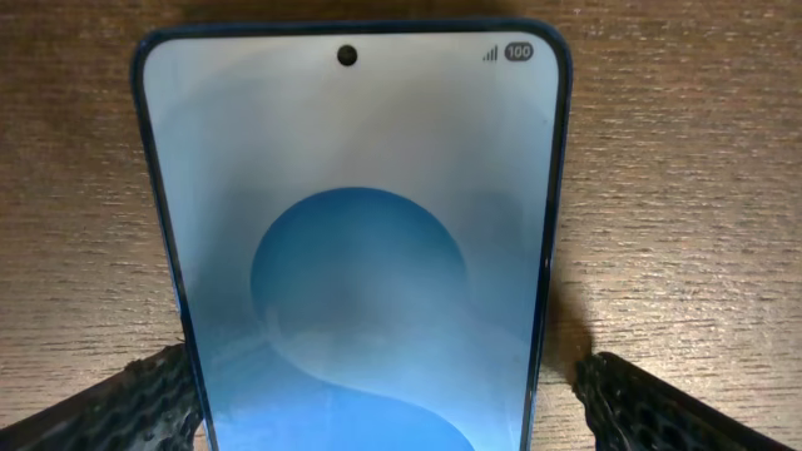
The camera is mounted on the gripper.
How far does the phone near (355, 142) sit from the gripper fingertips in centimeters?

5.4

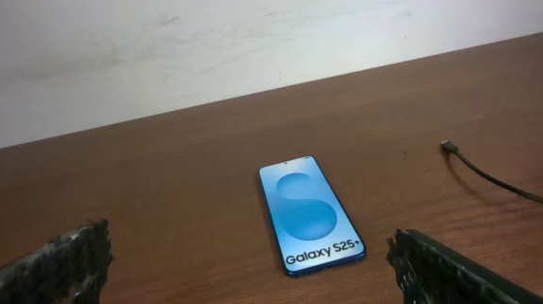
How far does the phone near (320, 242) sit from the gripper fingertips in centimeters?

21.0

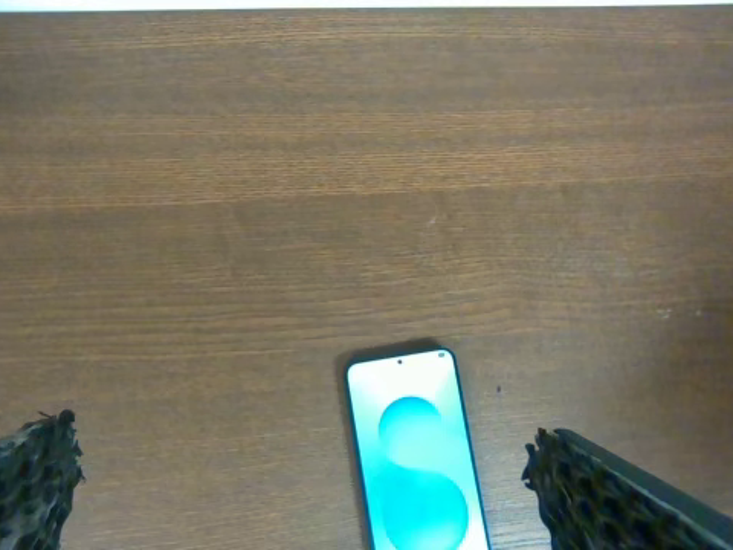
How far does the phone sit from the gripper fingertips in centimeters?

24.9

